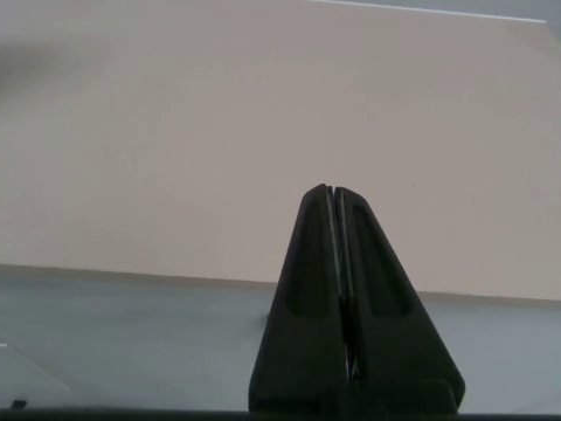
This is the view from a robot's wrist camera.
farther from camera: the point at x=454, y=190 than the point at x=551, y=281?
yes
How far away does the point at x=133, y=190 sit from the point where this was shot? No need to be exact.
approx. 395 mm
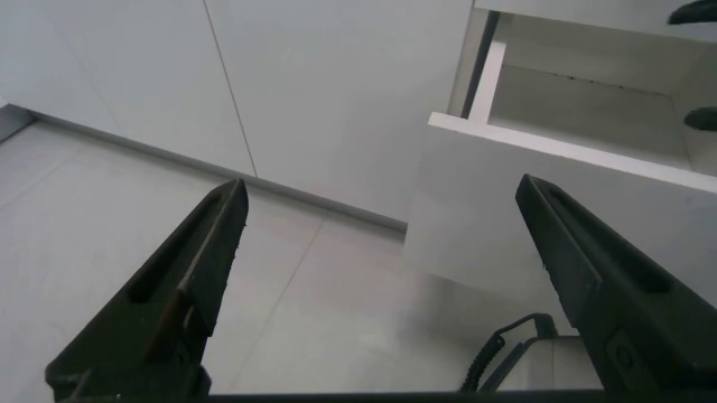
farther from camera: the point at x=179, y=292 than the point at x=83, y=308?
no
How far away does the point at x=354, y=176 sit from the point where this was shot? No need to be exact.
approx. 754 mm
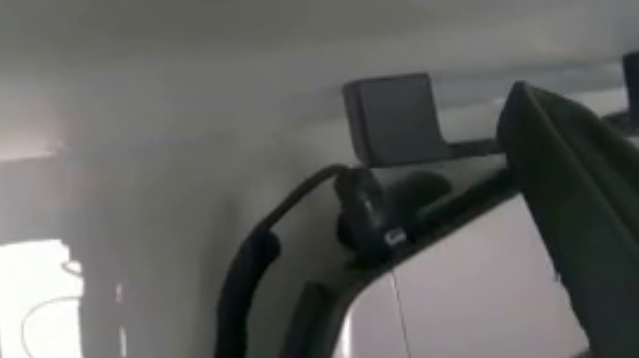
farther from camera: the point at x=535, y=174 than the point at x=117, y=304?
no
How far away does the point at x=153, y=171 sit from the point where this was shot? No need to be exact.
approx. 632 mm
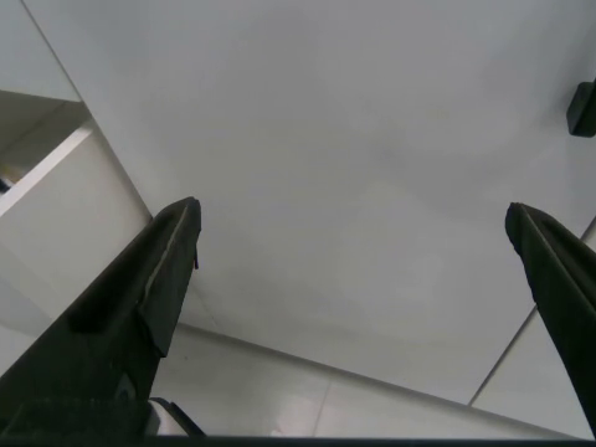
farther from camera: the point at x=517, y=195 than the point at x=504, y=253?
no
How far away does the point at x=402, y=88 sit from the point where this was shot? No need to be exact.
approx. 242 mm
